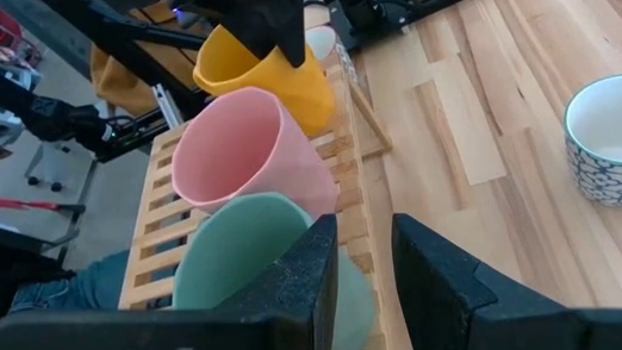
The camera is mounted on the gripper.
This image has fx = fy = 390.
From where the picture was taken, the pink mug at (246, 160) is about 29 centimetres away.
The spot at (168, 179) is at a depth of 44 centimetres.
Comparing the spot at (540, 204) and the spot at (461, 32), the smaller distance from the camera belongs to the spot at (540, 204).
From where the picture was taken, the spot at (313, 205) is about 27 centimetres away.
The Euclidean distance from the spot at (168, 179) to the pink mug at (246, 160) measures 18 centimetres.
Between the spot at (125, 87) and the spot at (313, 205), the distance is 116 centimetres.
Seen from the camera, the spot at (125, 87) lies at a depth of 123 centimetres.
